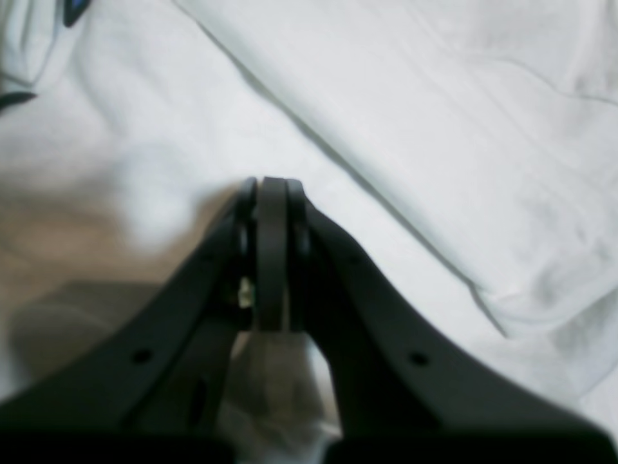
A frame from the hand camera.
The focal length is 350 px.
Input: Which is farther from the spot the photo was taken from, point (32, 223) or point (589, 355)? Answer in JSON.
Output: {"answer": "point (589, 355)"}
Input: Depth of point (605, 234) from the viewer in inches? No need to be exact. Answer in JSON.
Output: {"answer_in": 5}
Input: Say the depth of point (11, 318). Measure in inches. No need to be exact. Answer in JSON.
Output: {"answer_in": 3}
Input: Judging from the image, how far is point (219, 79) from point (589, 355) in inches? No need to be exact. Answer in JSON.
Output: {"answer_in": 6}
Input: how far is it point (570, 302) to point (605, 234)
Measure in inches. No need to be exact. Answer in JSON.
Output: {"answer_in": 1}
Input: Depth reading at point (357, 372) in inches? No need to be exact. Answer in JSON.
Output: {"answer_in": 3}
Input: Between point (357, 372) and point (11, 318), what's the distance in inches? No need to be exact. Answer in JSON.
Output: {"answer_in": 3}
